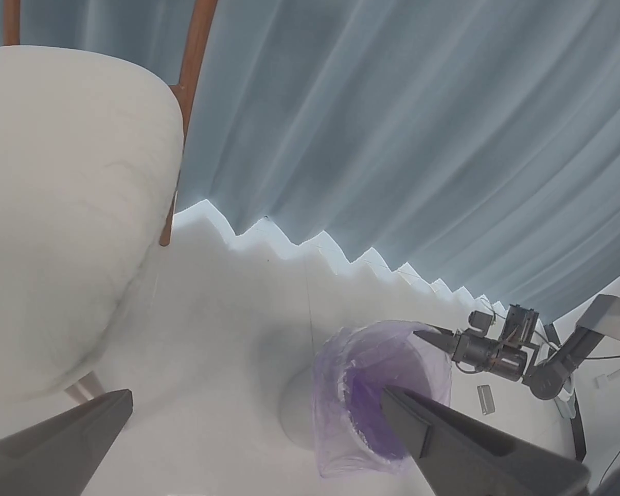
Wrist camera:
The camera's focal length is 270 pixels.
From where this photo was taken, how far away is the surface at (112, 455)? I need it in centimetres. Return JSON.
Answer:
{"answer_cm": 29.2}
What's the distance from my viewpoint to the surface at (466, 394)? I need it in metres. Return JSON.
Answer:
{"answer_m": 0.866}
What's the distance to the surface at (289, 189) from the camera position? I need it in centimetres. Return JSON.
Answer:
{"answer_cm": 71.4}
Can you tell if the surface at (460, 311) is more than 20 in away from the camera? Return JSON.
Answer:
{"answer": true}
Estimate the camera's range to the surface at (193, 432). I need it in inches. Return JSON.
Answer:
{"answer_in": 15.5}
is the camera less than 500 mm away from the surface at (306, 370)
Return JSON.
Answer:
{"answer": false}
